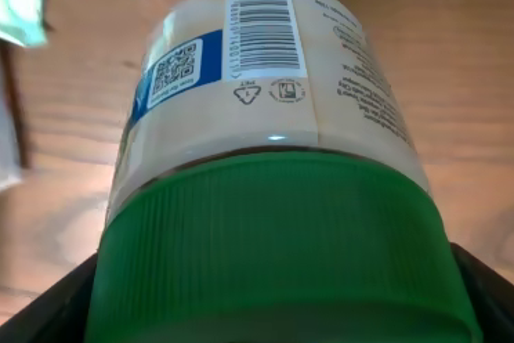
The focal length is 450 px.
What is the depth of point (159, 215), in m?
0.066
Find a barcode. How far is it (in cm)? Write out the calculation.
Location: (263, 44)
Endpoints: (227, 37), (296, 33)
Size in pixels = sqrt((296 - 227)^2 + (37 - 33)^2) = 69 px
Physical size: about 1.4 cm
Depth = focal length * physical size / size in pixels = 450 * 1.4 / 69 = 9.1 cm
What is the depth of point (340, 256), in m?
0.059
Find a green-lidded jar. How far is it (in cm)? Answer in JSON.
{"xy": [278, 271], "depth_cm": 5.7}
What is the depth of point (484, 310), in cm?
6.7
